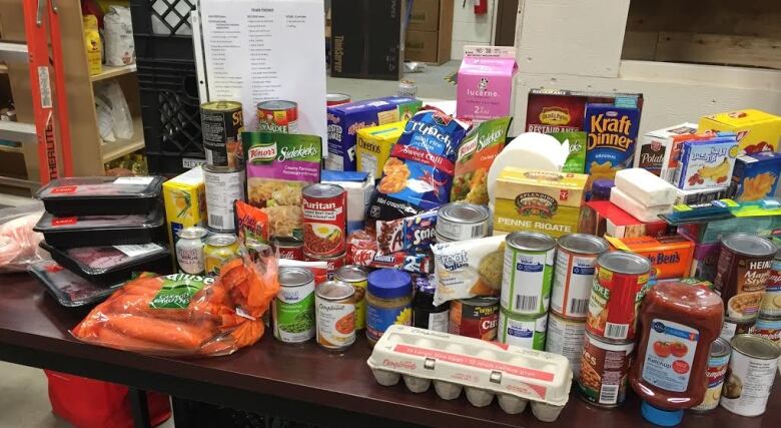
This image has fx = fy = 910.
**Question:** Figure out the length of the egg carton at (473, 371).
A. 0.6 m B. 0.3 m
**Answer:** B. 0.3 m

**Question:** Tell me how far into the scene the egg carton at (473, 371) sits, measured from the camera.
A. 0.8 m B. 1.3 m
**Answer:** B. 1.3 m

